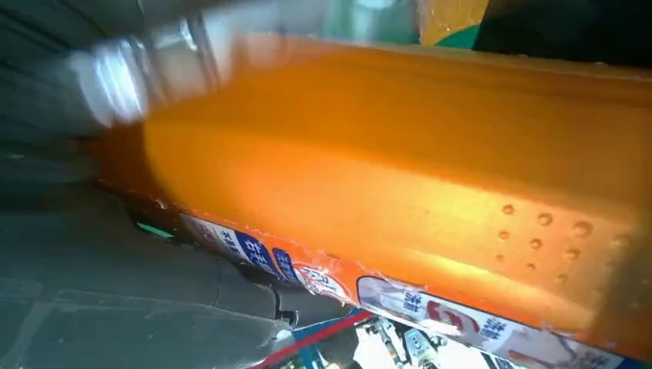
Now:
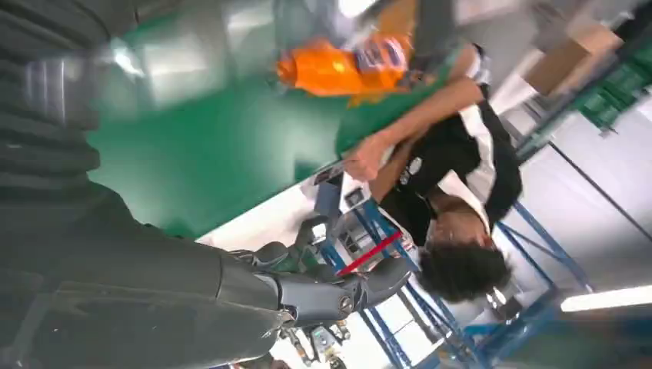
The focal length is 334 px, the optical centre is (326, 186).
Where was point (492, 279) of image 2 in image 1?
out of view
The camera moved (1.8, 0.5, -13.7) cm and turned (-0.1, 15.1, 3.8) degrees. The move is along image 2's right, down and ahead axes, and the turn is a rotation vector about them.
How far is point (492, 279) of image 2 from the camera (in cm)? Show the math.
In image 1: out of view, so can't triangulate
Depth ≈ 86.0 cm
